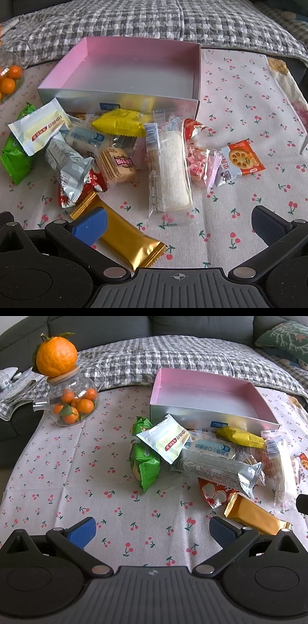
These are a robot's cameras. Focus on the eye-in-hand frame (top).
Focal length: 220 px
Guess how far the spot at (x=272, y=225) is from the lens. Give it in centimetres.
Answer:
9.2
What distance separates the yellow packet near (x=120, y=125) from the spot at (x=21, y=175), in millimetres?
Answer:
170
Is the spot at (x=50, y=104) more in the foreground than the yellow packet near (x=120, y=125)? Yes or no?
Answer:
no
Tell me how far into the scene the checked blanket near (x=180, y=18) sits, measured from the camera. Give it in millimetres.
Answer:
451
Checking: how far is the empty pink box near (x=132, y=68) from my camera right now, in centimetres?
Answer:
42.1
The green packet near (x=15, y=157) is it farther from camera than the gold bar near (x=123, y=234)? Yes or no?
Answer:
yes
